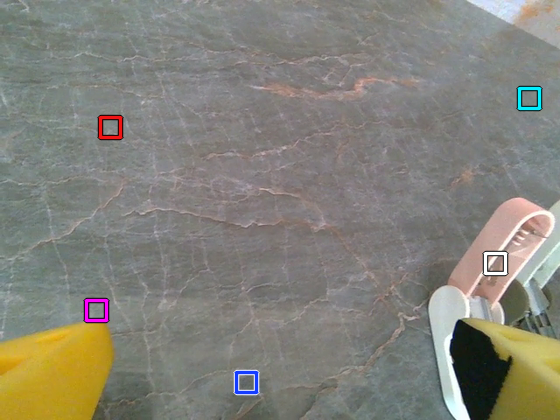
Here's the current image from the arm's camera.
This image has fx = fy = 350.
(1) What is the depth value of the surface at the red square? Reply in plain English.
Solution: About 170mm.
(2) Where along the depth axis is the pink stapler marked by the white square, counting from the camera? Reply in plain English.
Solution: That's 183mm.
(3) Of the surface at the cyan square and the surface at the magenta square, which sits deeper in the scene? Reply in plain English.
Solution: The surface at the cyan square lies farther out.
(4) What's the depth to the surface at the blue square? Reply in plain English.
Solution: Around 140mm.
